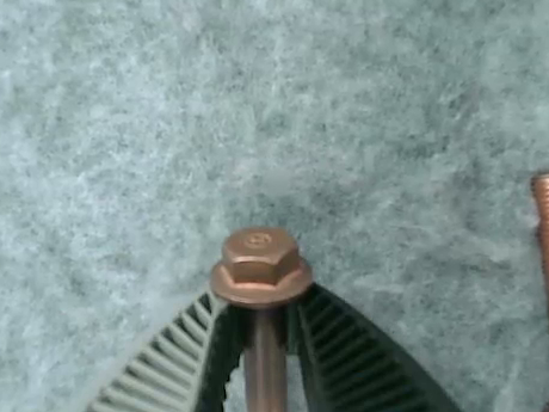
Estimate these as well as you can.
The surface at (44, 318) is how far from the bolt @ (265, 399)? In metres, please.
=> 0.06
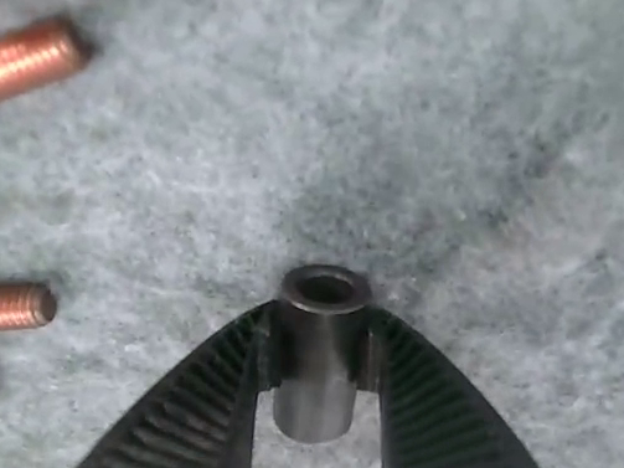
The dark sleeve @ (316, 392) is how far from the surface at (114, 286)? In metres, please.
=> 0.05
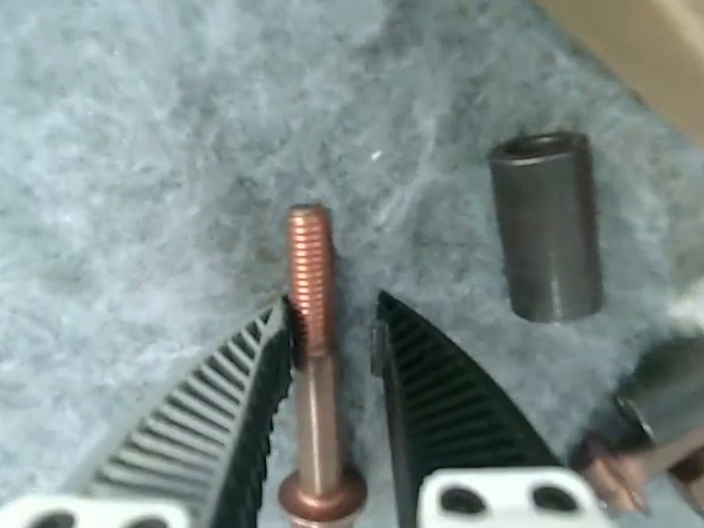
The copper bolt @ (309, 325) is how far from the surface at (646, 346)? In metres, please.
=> 0.08
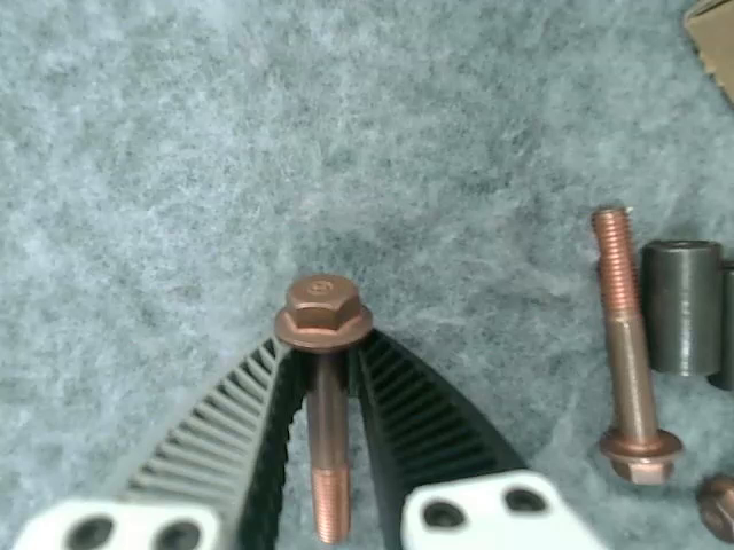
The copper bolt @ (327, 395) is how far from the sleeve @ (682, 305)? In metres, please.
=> 0.09
